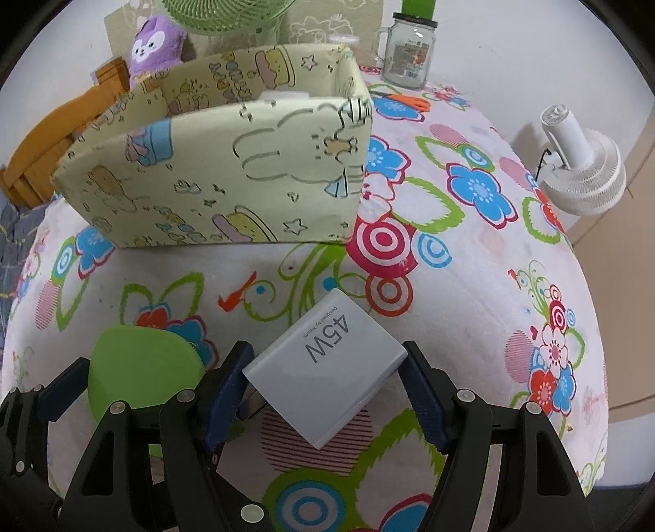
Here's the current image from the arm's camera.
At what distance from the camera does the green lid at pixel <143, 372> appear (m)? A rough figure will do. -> 0.10 m
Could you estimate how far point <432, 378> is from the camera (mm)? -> 82 mm
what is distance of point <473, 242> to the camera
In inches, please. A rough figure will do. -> 7 in
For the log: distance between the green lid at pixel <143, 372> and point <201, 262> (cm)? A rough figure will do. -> 8 cm
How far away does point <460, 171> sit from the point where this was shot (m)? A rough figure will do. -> 0.21 m
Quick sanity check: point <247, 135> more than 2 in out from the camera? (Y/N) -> Y
